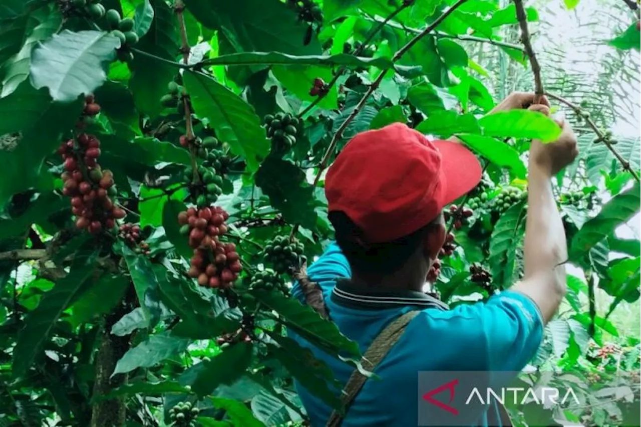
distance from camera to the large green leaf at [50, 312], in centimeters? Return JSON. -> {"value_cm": 152.1}
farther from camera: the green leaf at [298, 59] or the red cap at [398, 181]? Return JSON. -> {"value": "red cap"}
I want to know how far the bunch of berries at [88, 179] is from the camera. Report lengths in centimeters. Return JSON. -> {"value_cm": 144.5}
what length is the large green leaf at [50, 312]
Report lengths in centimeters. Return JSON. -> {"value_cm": 20.6}
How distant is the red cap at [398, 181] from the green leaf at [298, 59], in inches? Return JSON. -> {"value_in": 12.3}
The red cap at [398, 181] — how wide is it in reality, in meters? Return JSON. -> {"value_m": 0.173}
